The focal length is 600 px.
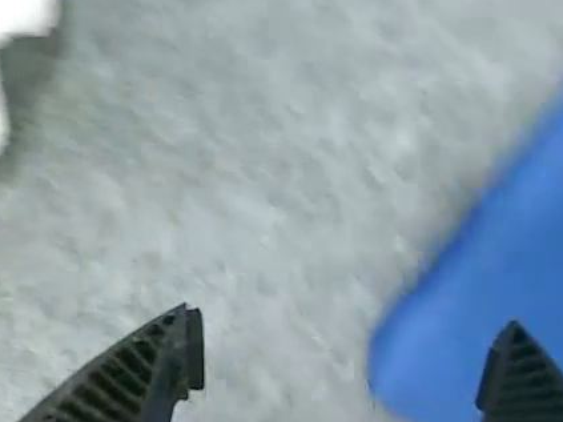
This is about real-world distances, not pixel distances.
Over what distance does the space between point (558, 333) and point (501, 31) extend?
114 millimetres

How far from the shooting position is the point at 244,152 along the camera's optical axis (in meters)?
0.226

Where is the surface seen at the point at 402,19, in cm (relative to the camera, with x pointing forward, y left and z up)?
(21.8, -4.2, 6.6)

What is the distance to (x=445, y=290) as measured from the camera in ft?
0.759

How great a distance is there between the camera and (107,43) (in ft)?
0.693

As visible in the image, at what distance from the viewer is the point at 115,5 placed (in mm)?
208

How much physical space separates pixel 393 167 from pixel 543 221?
57 mm

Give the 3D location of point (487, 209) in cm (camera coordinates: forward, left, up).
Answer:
(23.4, -7.7, 0.0)

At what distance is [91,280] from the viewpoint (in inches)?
9.33

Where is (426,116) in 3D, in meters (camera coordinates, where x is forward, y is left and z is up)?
(0.228, -0.053, 0.034)

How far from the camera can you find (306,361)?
0.840 feet

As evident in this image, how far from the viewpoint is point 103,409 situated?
0.098m

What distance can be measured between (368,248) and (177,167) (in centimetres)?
8.1

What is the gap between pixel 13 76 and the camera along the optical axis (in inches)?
8.34

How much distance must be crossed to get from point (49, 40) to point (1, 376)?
0.140 meters

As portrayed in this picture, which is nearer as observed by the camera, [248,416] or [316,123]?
[316,123]

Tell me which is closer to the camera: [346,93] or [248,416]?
[346,93]

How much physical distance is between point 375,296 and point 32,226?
5.49 inches

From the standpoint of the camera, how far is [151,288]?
0.240 meters

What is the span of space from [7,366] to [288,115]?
0.157 metres
